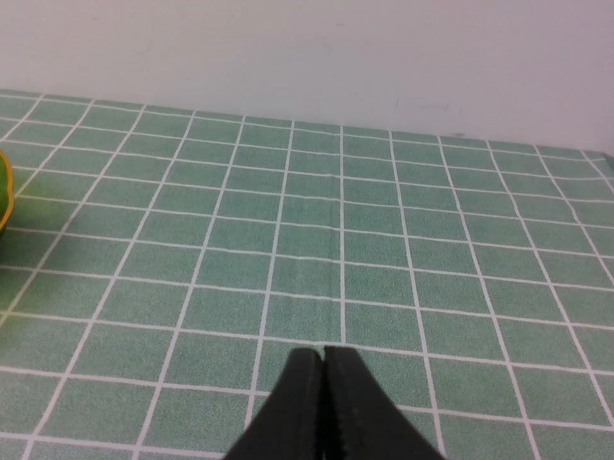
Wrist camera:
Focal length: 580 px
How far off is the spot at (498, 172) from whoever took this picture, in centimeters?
50.4 centimeters

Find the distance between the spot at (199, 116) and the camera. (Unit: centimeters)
53.9 centimeters

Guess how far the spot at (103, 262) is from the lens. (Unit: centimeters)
35.8 centimeters

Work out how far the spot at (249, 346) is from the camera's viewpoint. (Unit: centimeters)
31.3 centimeters

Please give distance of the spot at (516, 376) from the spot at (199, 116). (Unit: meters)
0.361 meters

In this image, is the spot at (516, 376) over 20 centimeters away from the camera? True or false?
true

